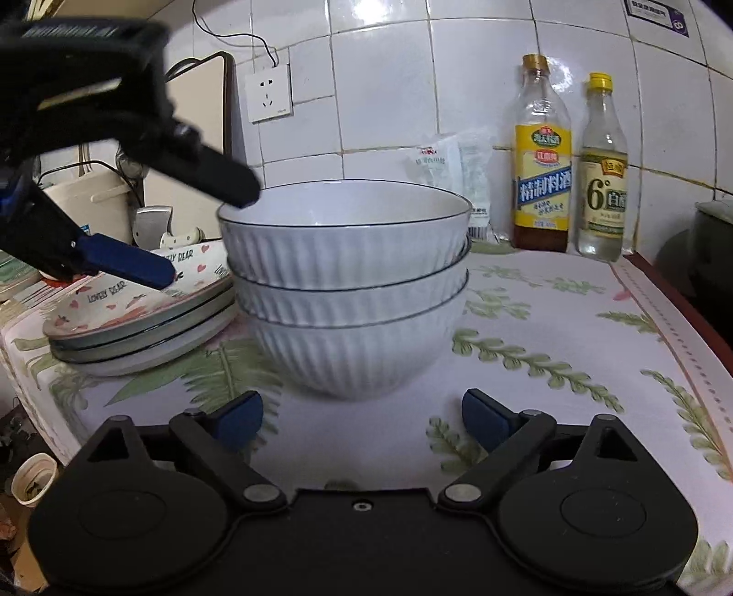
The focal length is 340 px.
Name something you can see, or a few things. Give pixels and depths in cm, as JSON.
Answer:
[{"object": "cleaver", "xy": [154, 225], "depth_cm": 60.1}, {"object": "wall", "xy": [384, 92], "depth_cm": 41.7}, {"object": "white packet", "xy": [451, 170], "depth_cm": 40.7}, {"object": "cream tub", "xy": [87, 202], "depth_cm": 50.3}, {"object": "socket", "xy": [268, 94], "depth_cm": 46.4}]

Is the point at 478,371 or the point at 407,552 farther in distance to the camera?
the point at 478,371

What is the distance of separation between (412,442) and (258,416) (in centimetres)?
6.7

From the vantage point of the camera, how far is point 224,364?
0.21 metres

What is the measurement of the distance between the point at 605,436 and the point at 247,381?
18.1cm

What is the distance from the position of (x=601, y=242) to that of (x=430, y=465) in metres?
0.38

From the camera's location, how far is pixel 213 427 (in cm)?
9.7

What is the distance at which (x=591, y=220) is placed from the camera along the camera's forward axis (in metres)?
0.34

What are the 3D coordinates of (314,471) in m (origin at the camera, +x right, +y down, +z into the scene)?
(-0.020, 0.064, 0.132)

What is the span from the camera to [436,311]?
13.3 centimetres

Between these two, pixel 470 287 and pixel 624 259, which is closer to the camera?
pixel 470 287

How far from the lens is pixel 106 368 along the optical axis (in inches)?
6.76

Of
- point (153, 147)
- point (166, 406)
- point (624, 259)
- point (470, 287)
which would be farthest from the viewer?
point (624, 259)

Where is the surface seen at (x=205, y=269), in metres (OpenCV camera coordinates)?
(-0.156, -0.048, 0.314)

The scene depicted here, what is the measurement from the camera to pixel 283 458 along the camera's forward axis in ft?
0.46

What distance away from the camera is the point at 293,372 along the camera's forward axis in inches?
6.01

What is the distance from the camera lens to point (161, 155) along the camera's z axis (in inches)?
3.67

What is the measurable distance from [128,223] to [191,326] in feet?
2.14
